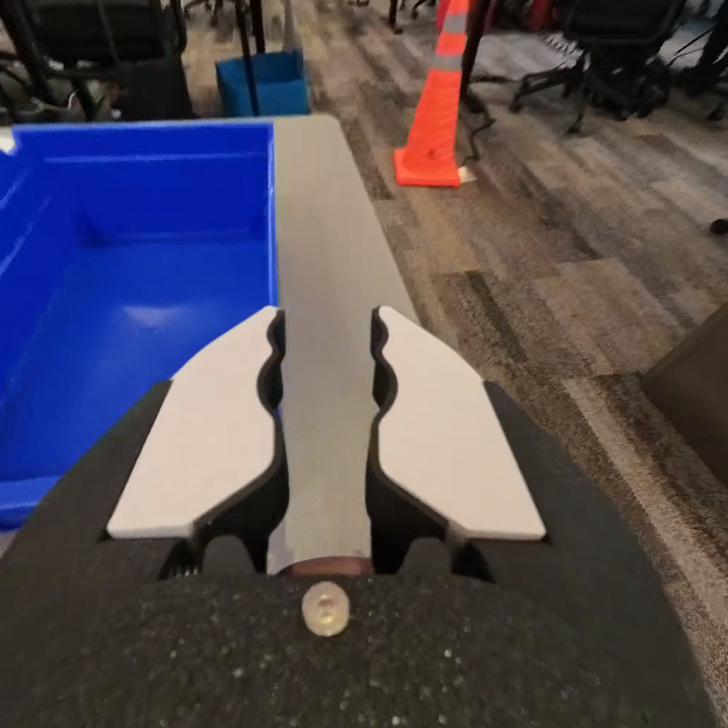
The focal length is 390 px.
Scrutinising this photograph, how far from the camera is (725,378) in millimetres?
981

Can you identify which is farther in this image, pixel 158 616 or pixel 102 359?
pixel 102 359

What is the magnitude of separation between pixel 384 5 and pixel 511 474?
17.904 ft

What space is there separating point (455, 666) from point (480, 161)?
225.7 centimetres

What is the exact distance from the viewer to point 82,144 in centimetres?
29.5

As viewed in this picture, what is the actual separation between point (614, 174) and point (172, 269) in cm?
229.3

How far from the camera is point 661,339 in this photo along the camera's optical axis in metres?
1.312

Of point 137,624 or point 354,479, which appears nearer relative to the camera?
point 137,624

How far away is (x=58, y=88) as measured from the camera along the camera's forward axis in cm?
210.7

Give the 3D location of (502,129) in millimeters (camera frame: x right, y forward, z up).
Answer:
(780, 2207, 1350)

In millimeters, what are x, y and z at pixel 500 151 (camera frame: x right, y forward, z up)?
(708, 2032, 1123)

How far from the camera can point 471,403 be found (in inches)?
3.56

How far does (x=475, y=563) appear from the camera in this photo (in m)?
0.065

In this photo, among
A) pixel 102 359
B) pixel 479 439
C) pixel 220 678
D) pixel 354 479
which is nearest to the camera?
pixel 220 678

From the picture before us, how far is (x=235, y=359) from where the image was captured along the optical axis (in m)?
0.097

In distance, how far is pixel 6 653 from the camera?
0.153 feet

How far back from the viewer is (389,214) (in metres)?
1.617

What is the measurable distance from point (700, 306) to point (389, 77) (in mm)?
2384

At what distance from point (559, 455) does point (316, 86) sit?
302.7 centimetres

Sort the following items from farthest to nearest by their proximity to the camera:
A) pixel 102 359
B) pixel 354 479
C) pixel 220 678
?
pixel 102 359 → pixel 354 479 → pixel 220 678

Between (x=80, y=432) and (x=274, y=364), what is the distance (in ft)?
0.732

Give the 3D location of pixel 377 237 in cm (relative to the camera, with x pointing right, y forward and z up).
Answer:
(1.3, 39.7, 13.3)

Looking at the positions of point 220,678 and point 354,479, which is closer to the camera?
point 220,678
